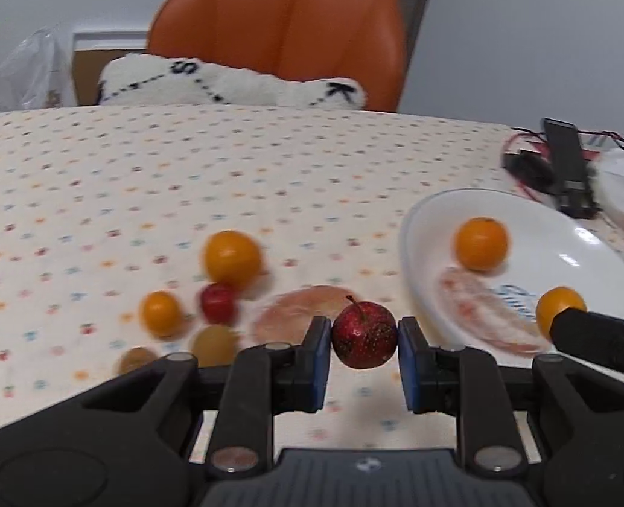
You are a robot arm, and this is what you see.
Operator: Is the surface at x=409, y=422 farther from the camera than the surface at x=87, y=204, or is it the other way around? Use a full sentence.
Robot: Between the surface at x=409, y=422 and the surface at x=87, y=204, the one lying at greater depth is the surface at x=87, y=204.
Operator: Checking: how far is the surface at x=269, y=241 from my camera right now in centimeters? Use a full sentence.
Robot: The image puts the surface at x=269, y=241 at a depth of 32.0 centimeters.
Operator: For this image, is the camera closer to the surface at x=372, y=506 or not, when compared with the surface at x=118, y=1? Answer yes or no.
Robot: yes
